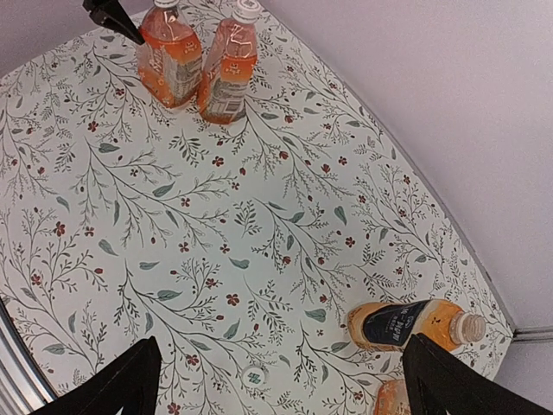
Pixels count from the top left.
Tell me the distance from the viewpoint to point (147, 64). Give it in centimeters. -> 38.1 cm.
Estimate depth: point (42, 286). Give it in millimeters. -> 288 mm.
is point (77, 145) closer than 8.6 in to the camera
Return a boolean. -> False
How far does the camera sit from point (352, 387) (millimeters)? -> 373 mm.
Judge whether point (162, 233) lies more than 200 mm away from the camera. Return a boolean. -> True
